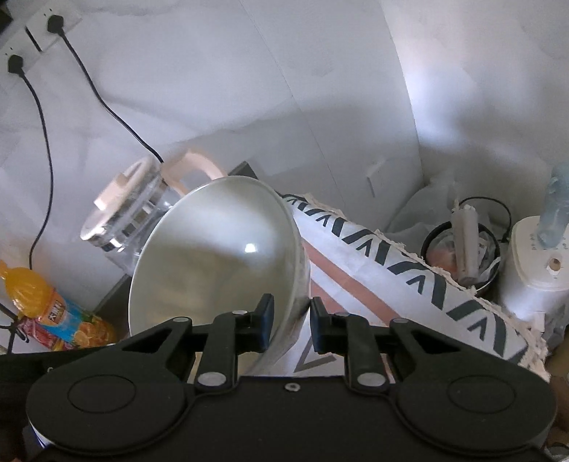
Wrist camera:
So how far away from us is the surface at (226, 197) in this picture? 18.9 cm
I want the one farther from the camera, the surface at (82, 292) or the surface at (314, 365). the surface at (82, 292)
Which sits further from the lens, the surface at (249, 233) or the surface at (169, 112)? the surface at (169, 112)
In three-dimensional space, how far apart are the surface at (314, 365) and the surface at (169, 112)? 43.7 cm
